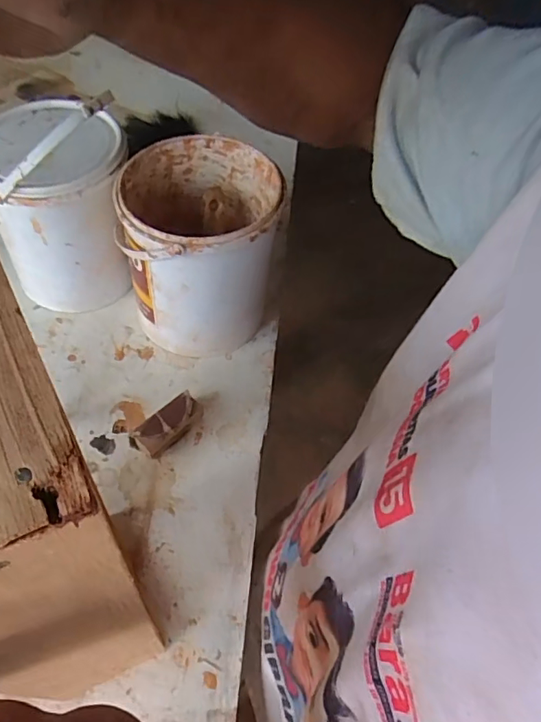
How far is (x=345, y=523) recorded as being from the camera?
0.321 m

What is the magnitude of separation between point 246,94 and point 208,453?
1.266ft

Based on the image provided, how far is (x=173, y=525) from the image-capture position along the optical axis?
52.0cm

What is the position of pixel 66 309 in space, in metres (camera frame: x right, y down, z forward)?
(-0.290, -0.065, 0.672)

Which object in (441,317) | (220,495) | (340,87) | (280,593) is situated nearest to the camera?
(340,87)

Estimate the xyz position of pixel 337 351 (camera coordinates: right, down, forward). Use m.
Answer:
(0.199, -0.010, 1.801)

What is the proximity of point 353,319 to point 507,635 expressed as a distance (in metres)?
1.651

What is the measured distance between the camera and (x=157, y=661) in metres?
0.441

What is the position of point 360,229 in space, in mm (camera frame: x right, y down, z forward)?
(250, -389, 1705)

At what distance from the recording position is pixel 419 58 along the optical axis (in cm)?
31.3

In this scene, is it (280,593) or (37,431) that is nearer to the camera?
(37,431)

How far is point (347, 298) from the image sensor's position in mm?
1780

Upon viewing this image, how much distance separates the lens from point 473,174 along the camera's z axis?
303 mm

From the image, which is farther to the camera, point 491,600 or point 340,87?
point 340,87

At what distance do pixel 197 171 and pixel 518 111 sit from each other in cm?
43.0

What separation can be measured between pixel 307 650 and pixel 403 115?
1.182 ft

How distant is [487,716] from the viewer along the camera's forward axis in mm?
174

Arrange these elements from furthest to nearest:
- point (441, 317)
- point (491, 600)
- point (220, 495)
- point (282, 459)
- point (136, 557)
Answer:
point (282, 459)
point (220, 495)
point (136, 557)
point (441, 317)
point (491, 600)

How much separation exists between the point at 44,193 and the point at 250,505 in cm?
40.7

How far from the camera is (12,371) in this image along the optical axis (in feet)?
0.543

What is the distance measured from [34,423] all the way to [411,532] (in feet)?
0.584

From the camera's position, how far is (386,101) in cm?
32.2

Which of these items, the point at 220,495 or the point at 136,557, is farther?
the point at 220,495
